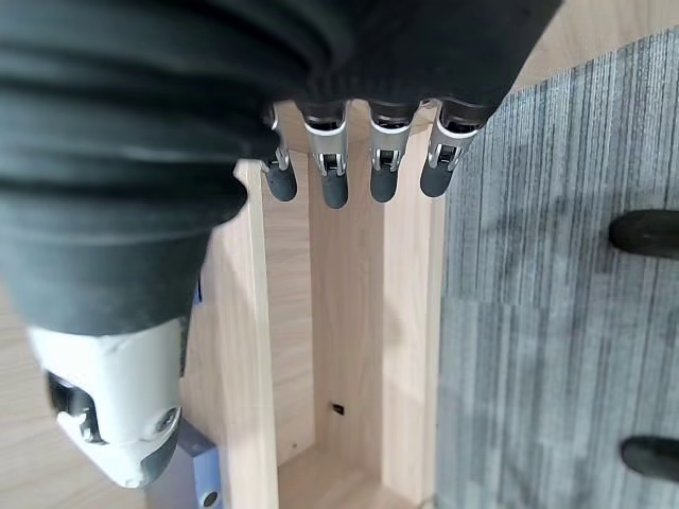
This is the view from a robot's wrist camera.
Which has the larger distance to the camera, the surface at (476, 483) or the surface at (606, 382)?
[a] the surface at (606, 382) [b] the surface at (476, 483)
[b] the surface at (476, 483)
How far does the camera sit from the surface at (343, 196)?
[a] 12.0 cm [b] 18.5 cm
[b] 18.5 cm
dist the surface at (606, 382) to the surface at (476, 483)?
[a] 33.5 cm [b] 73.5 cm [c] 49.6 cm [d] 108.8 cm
[a] 33.5 cm
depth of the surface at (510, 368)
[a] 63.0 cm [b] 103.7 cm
[a] 63.0 cm
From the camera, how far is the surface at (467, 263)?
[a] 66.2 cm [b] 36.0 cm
[a] 66.2 cm
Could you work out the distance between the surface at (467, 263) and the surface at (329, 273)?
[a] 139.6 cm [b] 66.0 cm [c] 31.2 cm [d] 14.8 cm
[c] 31.2 cm
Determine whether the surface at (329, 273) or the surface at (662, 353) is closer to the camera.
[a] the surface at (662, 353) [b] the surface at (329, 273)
[a] the surface at (662, 353)
